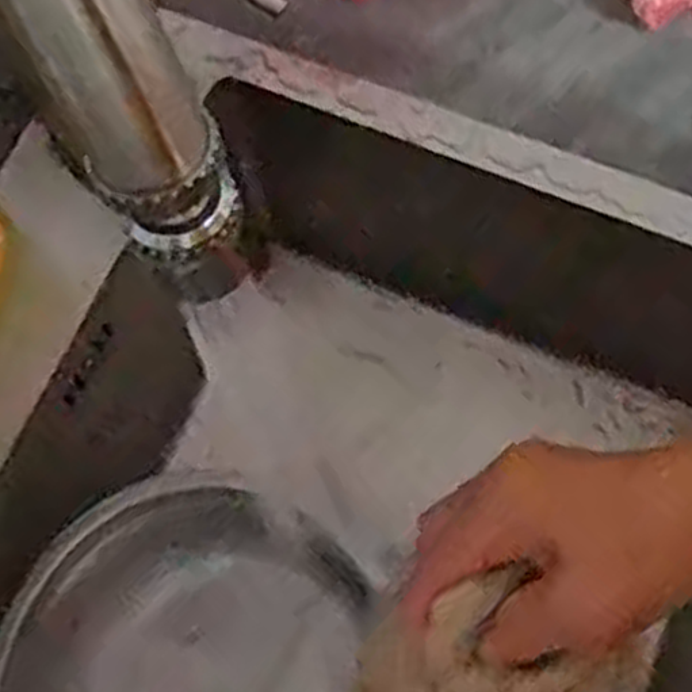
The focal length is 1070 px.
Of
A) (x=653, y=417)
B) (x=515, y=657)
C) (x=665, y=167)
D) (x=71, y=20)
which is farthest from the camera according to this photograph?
(x=653, y=417)

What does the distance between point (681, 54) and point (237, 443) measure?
348 millimetres

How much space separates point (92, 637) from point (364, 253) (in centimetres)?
27.7

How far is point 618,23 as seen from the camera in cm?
52.8

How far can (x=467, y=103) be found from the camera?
0.515 meters

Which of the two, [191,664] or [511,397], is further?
[511,397]

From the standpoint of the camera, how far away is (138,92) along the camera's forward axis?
178 mm

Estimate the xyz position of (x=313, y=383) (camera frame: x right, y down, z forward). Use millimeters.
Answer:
(-20, 23, 688)

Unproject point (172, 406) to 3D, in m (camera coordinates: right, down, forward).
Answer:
(-0.106, 0.037, 0.671)

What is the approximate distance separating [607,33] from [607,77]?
0.027 meters

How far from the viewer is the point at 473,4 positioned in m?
0.529

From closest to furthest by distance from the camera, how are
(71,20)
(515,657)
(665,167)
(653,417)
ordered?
1. (71,20)
2. (515,657)
3. (665,167)
4. (653,417)

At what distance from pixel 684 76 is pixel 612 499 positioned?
244 millimetres

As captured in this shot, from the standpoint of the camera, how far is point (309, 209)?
672 millimetres

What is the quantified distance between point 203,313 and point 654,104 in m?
0.307

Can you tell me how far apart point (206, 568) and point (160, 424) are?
0.479 feet

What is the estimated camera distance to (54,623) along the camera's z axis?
52.9 centimetres

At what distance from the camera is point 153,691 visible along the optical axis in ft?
1.753

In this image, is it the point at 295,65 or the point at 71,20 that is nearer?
the point at 71,20

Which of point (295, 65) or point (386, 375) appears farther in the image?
point (386, 375)

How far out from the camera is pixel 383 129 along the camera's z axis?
1.681 ft

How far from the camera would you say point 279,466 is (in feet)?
2.231

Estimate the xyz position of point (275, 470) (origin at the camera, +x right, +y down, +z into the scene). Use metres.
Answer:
(-0.043, 0.076, 0.679)
